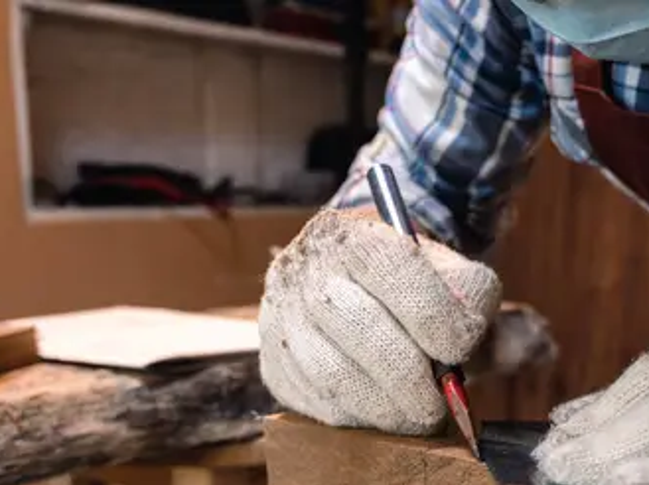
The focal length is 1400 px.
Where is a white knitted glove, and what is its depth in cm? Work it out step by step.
Location: (369, 324)
Opposite edges: (261, 342), (500, 300)
Apparent size = √((500 - 261)² + (342 - 300)²) = 243 px
True size ≈ 12.7 cm
Distance from the camera = focal length · true size / apparent size = 1400 · 12.7 / 243 = 73.2 cm
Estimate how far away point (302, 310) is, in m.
0.753
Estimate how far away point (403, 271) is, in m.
0.716
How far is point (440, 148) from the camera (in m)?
0.924
